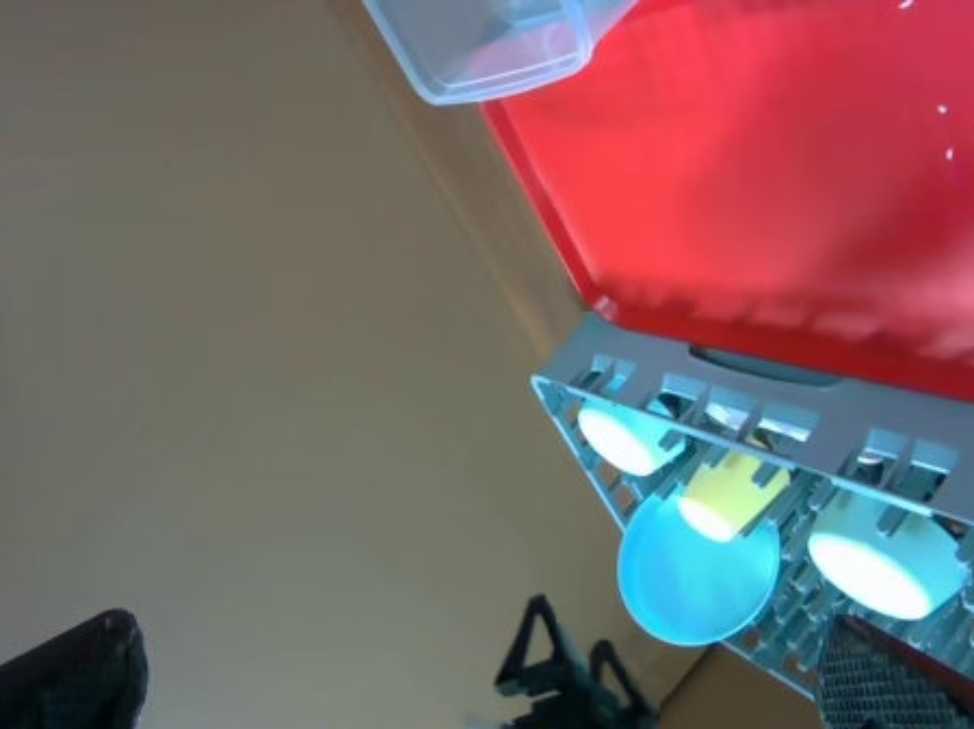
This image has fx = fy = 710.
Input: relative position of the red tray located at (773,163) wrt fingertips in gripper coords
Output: 18.7 cm to the right, then 1.5 cm up, then 40.2 cm forward
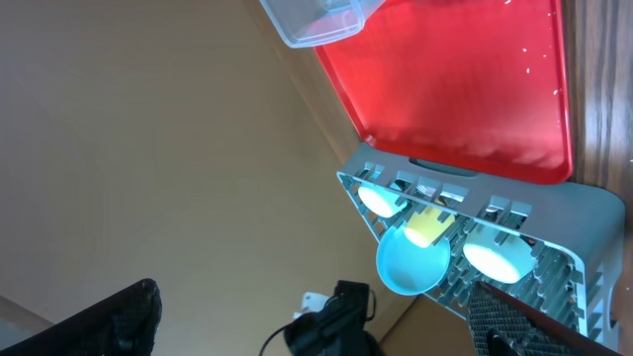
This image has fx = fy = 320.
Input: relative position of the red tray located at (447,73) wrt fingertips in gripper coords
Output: 18.6 cm to the right, then 1.6 cm up, then 40.1 cm forward
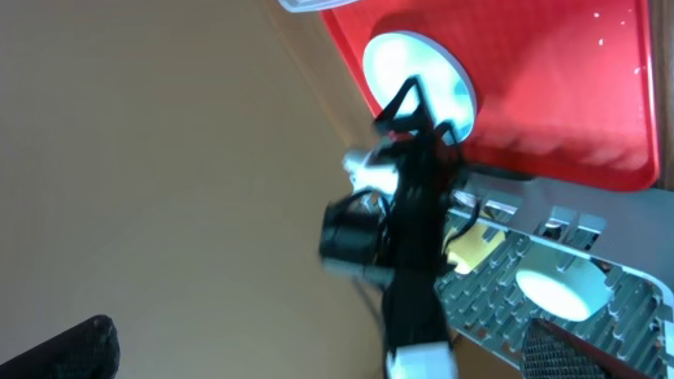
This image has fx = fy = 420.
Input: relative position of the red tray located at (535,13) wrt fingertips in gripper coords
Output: 20.0 cm to the right, then 5.2 cm up, then 35.2 cm forward
